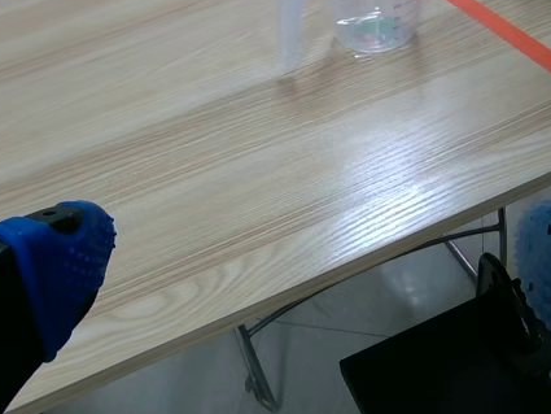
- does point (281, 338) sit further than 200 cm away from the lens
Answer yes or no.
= no
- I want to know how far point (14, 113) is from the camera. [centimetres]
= 47.4
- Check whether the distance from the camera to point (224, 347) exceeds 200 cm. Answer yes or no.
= no
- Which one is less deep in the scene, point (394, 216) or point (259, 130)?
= point (394, 216)
